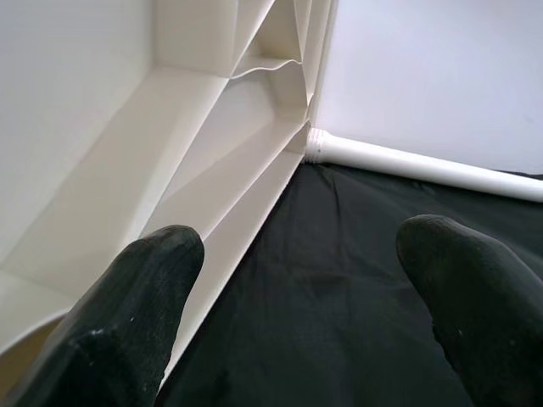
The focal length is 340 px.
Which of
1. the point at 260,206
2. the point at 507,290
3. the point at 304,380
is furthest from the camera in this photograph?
the point at 260,206

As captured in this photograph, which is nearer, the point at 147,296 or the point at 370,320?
the point at 147,296

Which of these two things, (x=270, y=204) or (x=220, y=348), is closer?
(x=220, y=348)

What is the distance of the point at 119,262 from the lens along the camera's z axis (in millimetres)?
72

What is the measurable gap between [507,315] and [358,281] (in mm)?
248

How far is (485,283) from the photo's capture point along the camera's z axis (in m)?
0.07

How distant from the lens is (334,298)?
277mm

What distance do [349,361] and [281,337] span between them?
0.05 metres

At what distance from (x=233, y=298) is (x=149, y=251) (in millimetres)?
187

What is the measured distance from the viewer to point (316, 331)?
24.3cm

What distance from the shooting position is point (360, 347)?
0.23 meters

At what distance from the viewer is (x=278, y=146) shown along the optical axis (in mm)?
334

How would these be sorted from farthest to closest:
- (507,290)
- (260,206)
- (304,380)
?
(260,206), (304,380), (507,290)

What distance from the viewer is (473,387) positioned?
70 mm

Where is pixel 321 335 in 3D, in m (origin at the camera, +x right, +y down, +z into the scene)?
(0.035, 0.095, 0.240)

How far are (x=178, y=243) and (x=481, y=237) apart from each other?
7.0 centimetres

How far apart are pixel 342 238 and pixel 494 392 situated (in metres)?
0.29

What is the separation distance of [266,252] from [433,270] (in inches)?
9.02

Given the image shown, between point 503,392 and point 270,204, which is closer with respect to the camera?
point 503,392

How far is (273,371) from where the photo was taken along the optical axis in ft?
0.68

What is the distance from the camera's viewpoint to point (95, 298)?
6.2 cm

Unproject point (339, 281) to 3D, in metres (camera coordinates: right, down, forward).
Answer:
(0.059, 0.071, 0.298)

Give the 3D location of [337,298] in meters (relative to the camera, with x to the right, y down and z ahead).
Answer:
(0.053, 0.080, 0.277)
